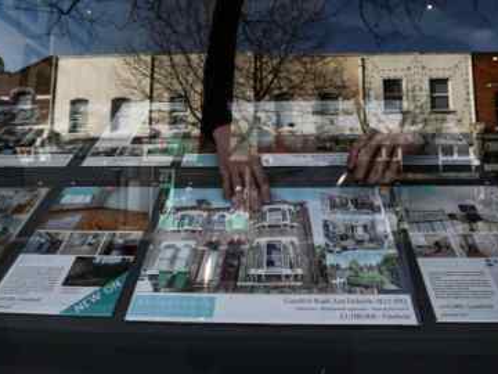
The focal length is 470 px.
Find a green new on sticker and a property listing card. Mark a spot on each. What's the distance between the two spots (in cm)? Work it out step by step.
Green new on sticker: pixel (98, 301), depth ≈ 71.0 cm
Property listing card: pixel (275, 261), depth ≈ 76.7 cm
Gap in the image plane ≈ 27.1 cm
Depth gap = 76.7 − 71.0 = 5.7 cm
Straight-line distance = √(gap in the image plane² + depth gap²) = √(27.1² + 5.7²) = 27.7 cm
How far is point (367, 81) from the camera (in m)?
0.949
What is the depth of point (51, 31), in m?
1.026
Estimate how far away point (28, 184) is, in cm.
95.2
